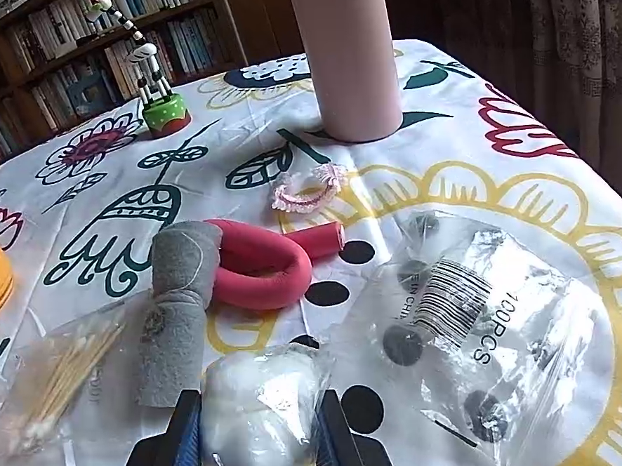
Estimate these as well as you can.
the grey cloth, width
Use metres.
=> 0.025 metres.
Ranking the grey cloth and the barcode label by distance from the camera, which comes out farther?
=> The grey cloth.
